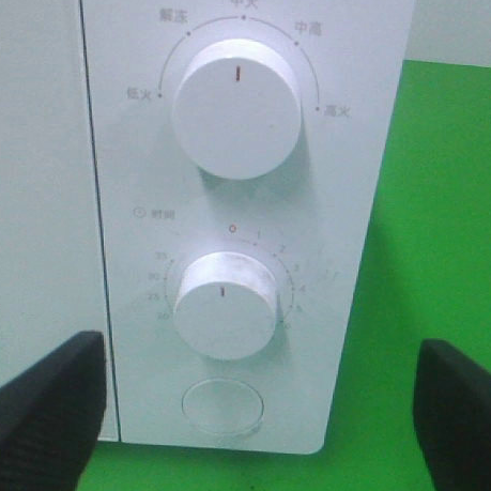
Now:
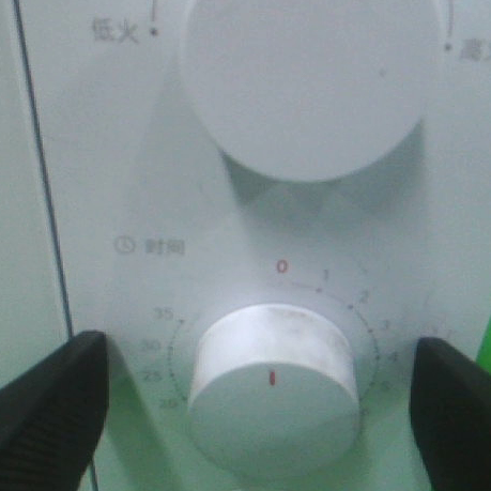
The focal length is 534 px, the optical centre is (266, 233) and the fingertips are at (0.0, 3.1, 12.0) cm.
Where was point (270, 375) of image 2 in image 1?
[222, 290]
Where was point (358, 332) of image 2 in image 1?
[280, 271]
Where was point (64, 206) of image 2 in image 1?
[105, 188]
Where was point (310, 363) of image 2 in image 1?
[245, 283]
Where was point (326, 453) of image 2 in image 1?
[256, 341]
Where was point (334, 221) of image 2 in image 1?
[262, 203]
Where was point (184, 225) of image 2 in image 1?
[174, 201]
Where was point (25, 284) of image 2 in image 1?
[79, 236]
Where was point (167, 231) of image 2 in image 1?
[164, 205]
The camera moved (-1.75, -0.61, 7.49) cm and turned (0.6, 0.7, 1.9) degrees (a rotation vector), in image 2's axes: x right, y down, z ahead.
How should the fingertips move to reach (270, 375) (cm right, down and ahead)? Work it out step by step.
Match in image 1: (222, 290)
Lens distortion: small
Without the rotation = (222, 290) rotated by (-0.6, -0.7, -1.9) degrees = (217, 297)
Shift in y = 297 − 375 = -78 px
Pixels from centre = 297 − 233 = 64 px
Depth = (focal length × move down − pixels from centre × move ahead) / shift = (534 × (-0.61) − 64 × 7.49) / (-78) = (-325.74 − 479.36) / (-78) = -805.1 / (-78) = 10.3 cm
Right of the camera = (x − centre x) × depth / focal length = (270 − 266) × 10.3 / 534 = 0.1 cm
Down from the camera = (y − centre y) × depth / focal length = (375 − 233) × 10.3 / 534 = 2.7 cm
From the fingertips = (right, down, depth) − fingertips = (0.1, 2.7, 10.3) − (0.0, 3.1, 12.0) = (0.1, -0.4, -1.7) cm
If I closed now, would that point be between the fingertips? yes
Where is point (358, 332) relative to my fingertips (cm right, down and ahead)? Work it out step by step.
Match in image 1: (280, 271)
Lens distortion: small
Without the rotation = (280, 271) rotated by (-0.6, -0.7, -1.9) degrees = (275, 276)
Shift in x = 275 − 358 = -83 px
Pixels from centre = 275 − 266 = 9 px
Depth = (focal length × move right − pixels from centre × move ahead) / shift = (534 × (-1.75) − 9 × 7.49) / (-83) = (-934.5 − 67.41) / (-83) = -1001.91 / (-83) = 12.1 cm
Right of the camera = (x − centre x) × depth / focal length = (358 − 266) × 12.1 / 534 = 2.1 cm
Down from the camera = (y − centre y) × depth / focal length = (332 − 233) × 12.1 / 534 = 2.2 cm
From the fingertips = (right, down, depth) − fingertips = (2.1, 2.2, 12.1) − (0.0, 3.1, 12.0) = (2.1, -0.9, 0.1) cm
If I closed now, would that point be between the fingertips? maybe
